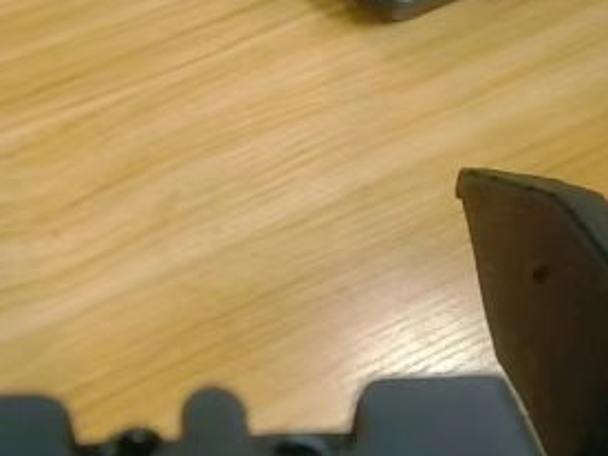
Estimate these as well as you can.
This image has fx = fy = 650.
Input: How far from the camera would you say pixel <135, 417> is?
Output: roughly 26.7 centimeters
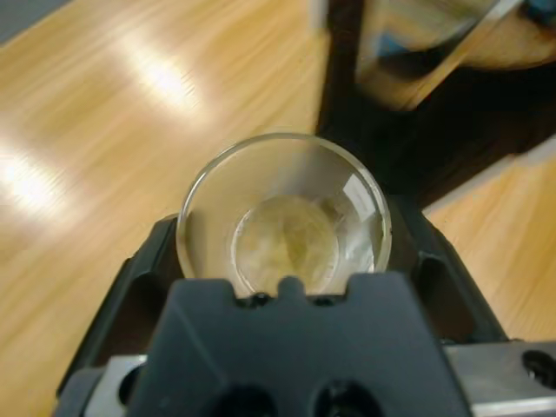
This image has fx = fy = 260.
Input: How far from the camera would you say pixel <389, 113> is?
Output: roughly 10.1 centimeters
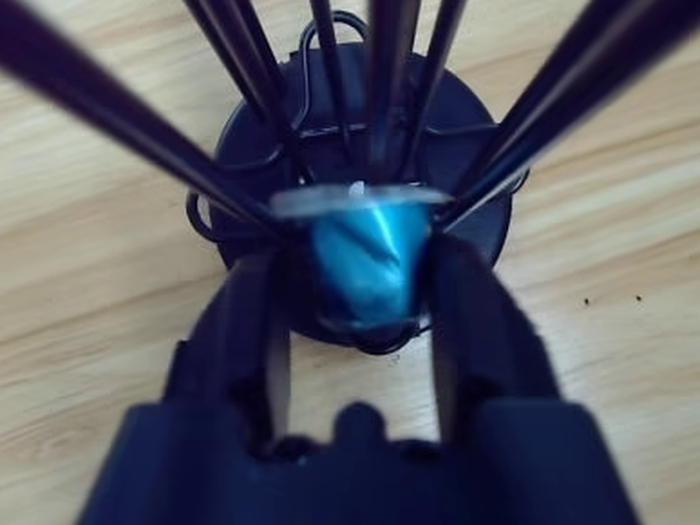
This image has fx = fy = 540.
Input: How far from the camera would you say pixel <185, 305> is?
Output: roughly 20.5 centimeters
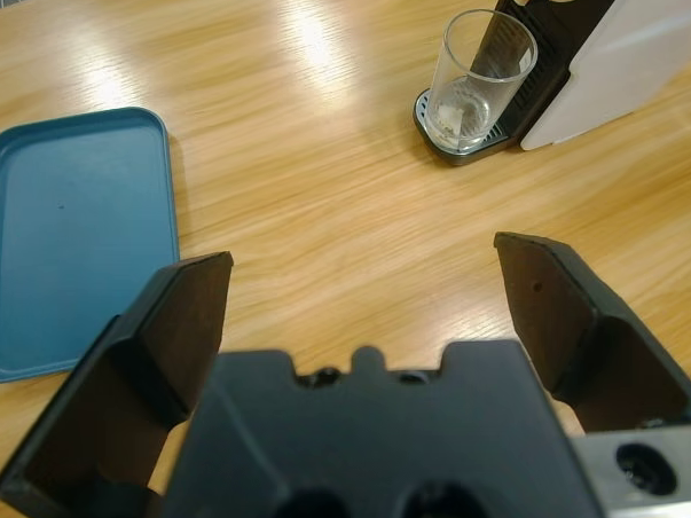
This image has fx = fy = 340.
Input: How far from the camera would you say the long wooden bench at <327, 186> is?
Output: roughly 33.6 centimeters
